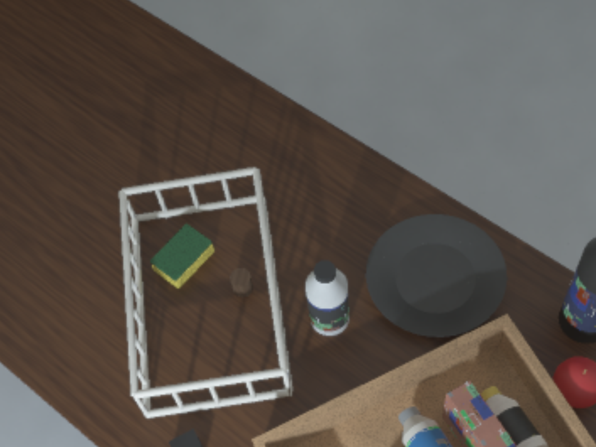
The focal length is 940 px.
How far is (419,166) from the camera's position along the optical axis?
7.843ft

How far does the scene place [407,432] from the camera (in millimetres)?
1268

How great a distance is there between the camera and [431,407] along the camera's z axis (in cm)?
134.1

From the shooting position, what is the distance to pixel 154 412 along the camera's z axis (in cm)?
135.7

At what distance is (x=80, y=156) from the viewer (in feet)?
5.333

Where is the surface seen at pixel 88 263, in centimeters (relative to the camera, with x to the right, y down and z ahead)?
(-33.7, 6.6, 151.2)

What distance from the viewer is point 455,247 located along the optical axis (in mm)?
1472

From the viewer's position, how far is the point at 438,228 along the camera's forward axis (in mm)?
1483

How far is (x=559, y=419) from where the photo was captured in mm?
1273

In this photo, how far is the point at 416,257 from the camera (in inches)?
57.82
